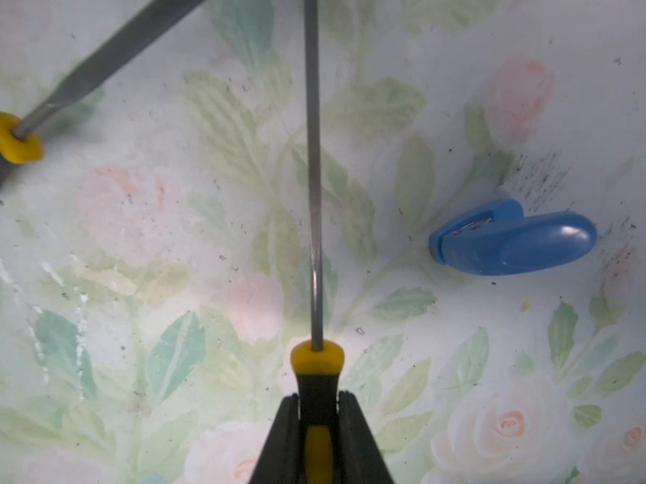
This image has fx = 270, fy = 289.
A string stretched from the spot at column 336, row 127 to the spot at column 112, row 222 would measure 120 millimeters.
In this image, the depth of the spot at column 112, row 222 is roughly 126 millimeters.
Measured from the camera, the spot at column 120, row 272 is 130 millimeters away.
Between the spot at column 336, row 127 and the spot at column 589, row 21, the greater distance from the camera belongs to the spot at column 589, row 21.
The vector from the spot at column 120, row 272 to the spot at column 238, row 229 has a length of 61 millimeters.
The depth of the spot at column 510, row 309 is 202 millimeters.
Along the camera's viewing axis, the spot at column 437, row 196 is 170 millimeters out.
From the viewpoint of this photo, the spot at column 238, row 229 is 142 millimeters away.
